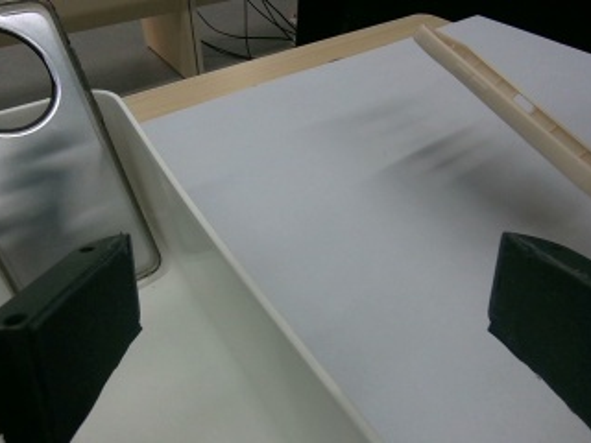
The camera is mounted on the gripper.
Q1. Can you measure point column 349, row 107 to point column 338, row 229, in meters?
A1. Approx. 0.171 m

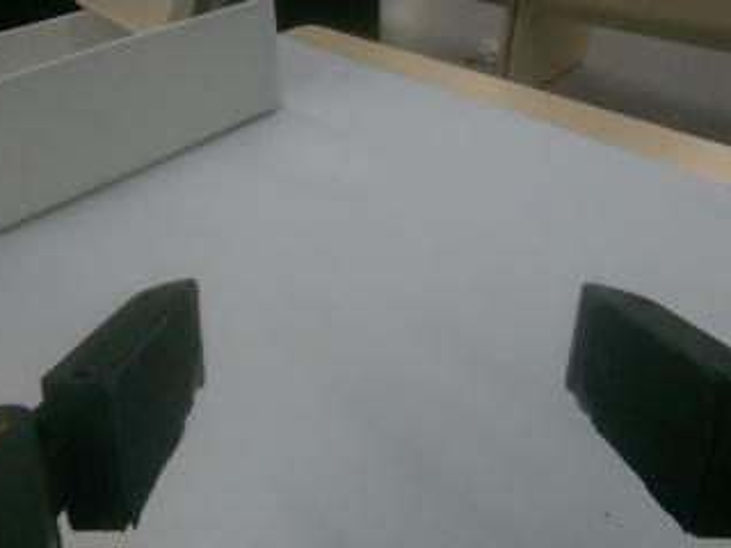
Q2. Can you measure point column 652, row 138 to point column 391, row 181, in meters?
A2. Approx. 0.240 m

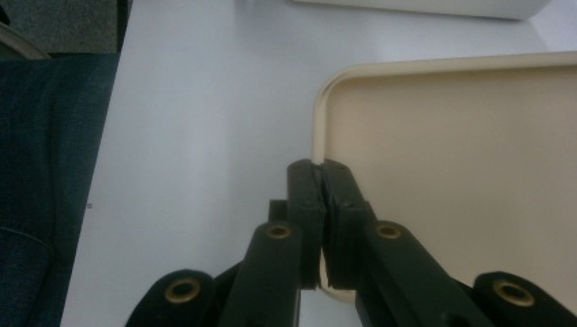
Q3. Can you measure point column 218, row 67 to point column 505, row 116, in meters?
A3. Approx. 0.187 m

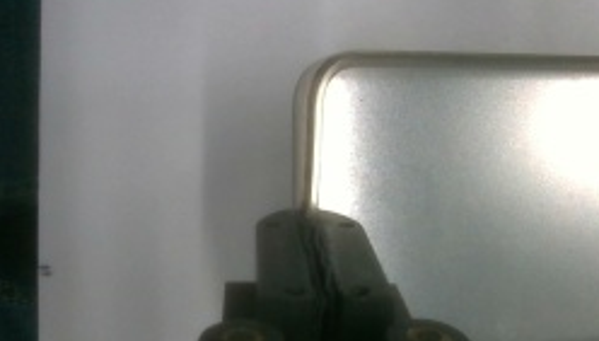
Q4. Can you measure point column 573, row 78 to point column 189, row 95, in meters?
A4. Approx. 0.107 m

